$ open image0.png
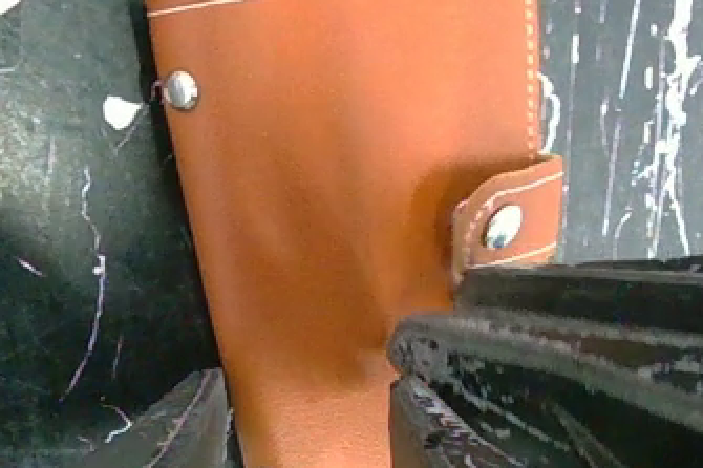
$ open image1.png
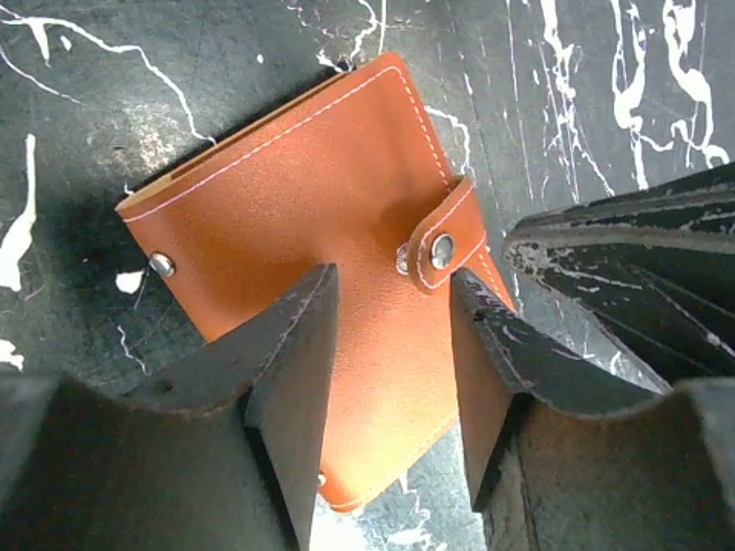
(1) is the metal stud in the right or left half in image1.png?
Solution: Left.
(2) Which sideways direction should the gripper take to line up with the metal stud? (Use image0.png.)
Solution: Left.
